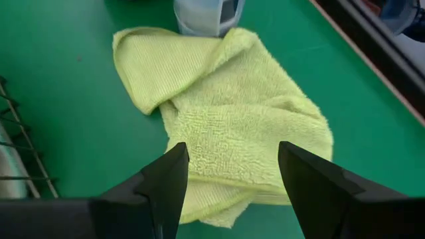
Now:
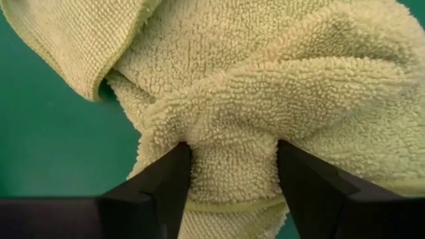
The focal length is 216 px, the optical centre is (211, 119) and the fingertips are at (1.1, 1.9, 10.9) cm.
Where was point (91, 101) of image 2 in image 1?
[145, 114]
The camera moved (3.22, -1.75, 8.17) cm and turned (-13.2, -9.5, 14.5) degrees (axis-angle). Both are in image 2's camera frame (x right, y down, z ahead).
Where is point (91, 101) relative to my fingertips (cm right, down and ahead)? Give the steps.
Match in image 1: (145, 114)
Lens distortion: small
Without the rotation = (145, 114) rotated by (13.2, 9.5, -14.5) degrees = (176, 77)
Parallax in x = 176 − 91 = 85 px
Pixels from centre = 176 − 211 = -35 px
Depth = (focal length × move right − pixels from centre × move ahead) ÷ parallax = (216 × 3.22 − (-35) × 8.17) ÷ 85 = (695.52 − (-285.95)) ÷ 85 = 981.47 ÷ 85 = 11.5 cm
Right of the camera = (x − centre x) × depth ÷ focal length = (91 − 211) × 11.5 ÷ 216 = -6.4 cm
Down from the camera = (y − centre y) × depth ÷ focal length = (101 − 119) × 11.5 ÷ 216 = -1.0 cm
Offset = (right, down, depth) − fingertips = (-6.4, -1.0, 11.5) − (1.1, 1.9, 10.9) = (-7.5, -2.9, 0.6) cm
Between the fingers? no
